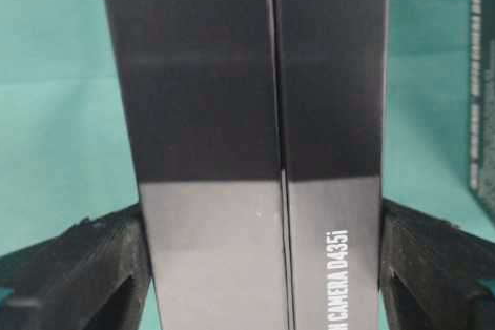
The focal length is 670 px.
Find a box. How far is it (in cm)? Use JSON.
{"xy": [191, 13], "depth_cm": 12.2}
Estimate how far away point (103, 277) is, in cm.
12.7
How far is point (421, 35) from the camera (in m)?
0.323
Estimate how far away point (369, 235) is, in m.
0.145
